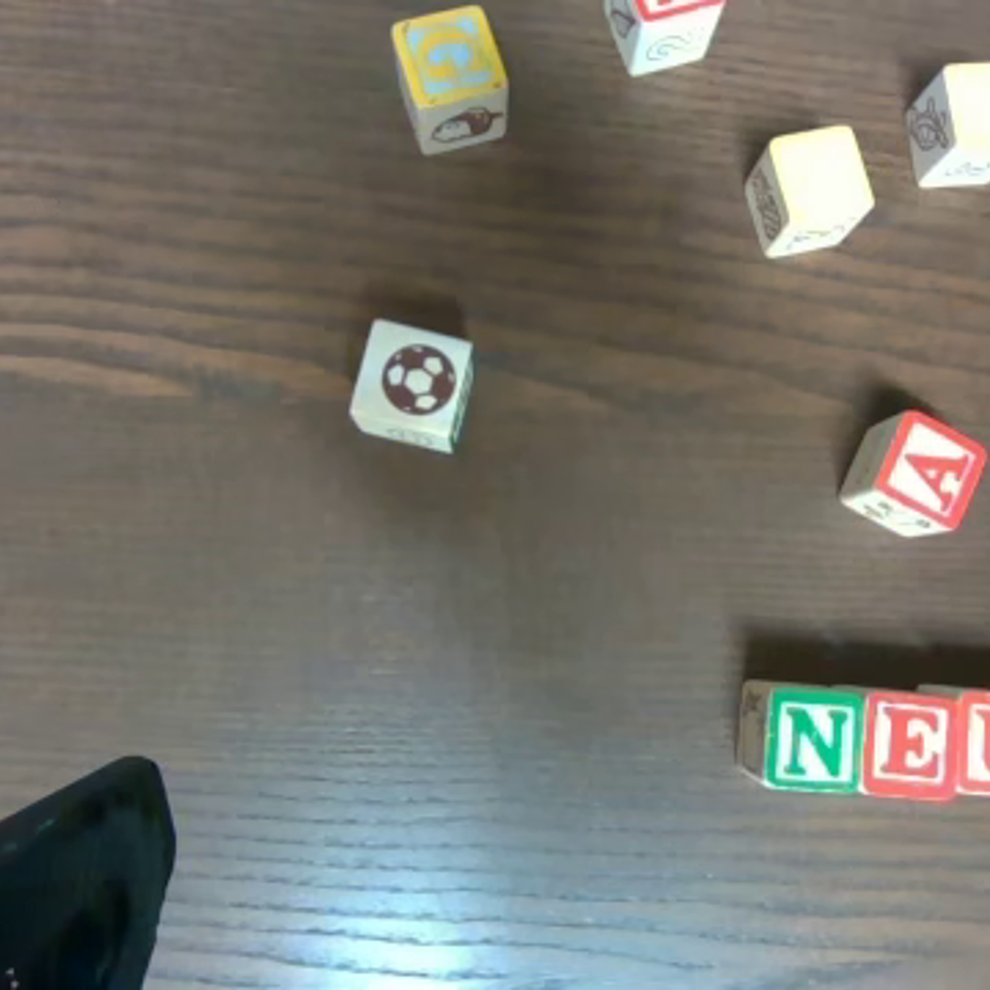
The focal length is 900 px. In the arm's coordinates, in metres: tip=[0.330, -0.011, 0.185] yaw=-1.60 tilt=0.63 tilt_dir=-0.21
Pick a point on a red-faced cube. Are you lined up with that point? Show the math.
Red-faced cube: pixel (908, 719)
Spot straight below the gripper: (510, 699)
Offset right in the image: about 0.118 m
Offset up in the image: about -0.004 m
Image right, in the arm's axes = (cos(yaw), sin(yaw)) = (cos(-1.60), sin(-1.60)) = (-0.029, -1.000)
Image up, in the arm's axes = (-sin(yaw), cos(yaw)) = (1.000, -0.029)
Move = offset right * image right + offset up * image up = 0.118 * (-0.029, -1.000) + (-0.004) * (1.000, -0.029) = (-0.007, -0.118) m
Target = tip + move = (0.330, -0.011) + (-0.007, -0.118) = (0.323, -0.129) m
Distance to move = sqrt((-0.007)^2 + (-0.118)^2) = 0.118 m
Lined up (within 0.02 m)? 0.118 >= 0.02, so no
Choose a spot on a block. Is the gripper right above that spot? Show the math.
Block: pixel (474, 125)
Spot straight below the gripper: (510, 699)
Offset right in the image: about -0.016 m
Offset up in the image: about 0.187 m
Image right, in the arm's axes = (cos(yaw), sin(yaw)) = (cos(-1.60), sin(-1.60)) = (-0.029, -1.000)
Image up, in the arm's axes = (-sin(yaw), cos(yaw)) = (1.000, -0.029)
Move = offset right * image right + offset up * image up = -0.016 * (-0.029, -1.000) + 0.187 * (1.000, -0.029) = (0.187, 0.011) m
Target = tip + move = (0.330, -0.011) + (0.187, 0.011) = (0.517, 0.000) m
Distance to move = sqrt(0.187^2 + 0.011^2) = 0.187 m
Lined up (within 0.02 m)? 0.187 >= 0.02, so no
